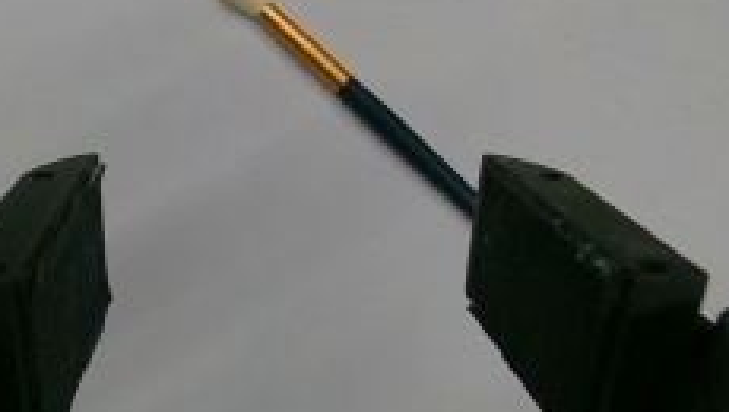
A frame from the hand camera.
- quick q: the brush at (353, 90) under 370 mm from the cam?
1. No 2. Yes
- 2.
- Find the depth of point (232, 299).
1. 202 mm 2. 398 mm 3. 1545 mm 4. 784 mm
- 1.
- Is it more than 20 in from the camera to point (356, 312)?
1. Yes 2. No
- 2.
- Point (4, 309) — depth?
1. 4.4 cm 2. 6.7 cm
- 2.
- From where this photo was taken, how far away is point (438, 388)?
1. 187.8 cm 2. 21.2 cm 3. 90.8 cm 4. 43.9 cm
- 2.
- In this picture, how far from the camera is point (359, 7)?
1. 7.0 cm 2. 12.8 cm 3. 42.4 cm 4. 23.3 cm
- 4.
